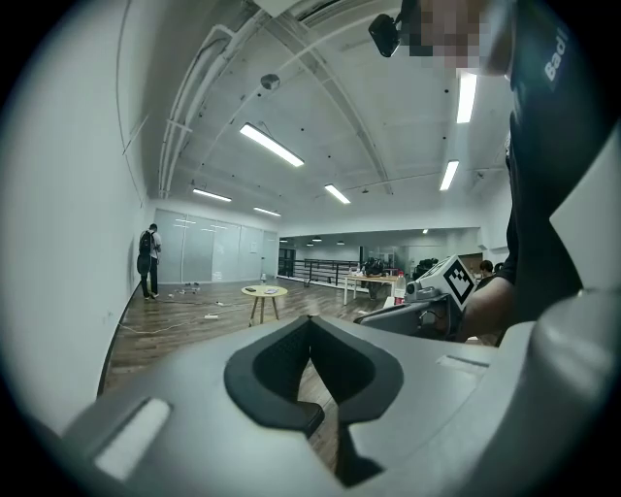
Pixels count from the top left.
- What distance separates point (390, 253) from point (408, 194) (m)? A rough figure will do. Tell me briefly.
- I'd say 2.0 metres.
- How far from the camera would you say point (215, 239) is (m)? A rough figure will do. Tell me briefly.
- That's 4.6 metres.
- Estimate depth: point (408, 194). I need it in m. A rough figure will do. Tell me briefly.
- The depth is 3.9 metres.
